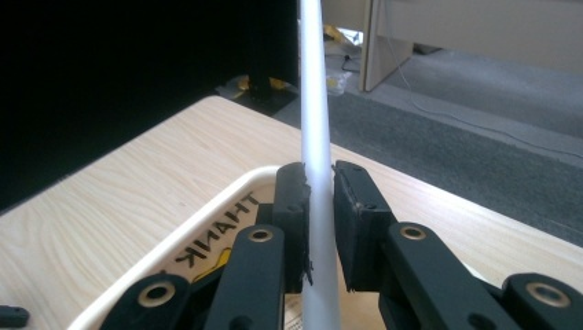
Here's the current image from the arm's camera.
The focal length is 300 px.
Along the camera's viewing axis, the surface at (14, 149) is 84 cm out.
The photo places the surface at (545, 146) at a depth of 131 cm.
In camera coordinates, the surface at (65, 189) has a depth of 42 cm.
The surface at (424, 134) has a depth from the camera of 143 cm.
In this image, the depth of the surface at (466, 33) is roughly 129 cm.
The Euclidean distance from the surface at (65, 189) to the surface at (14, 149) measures 64 cm.
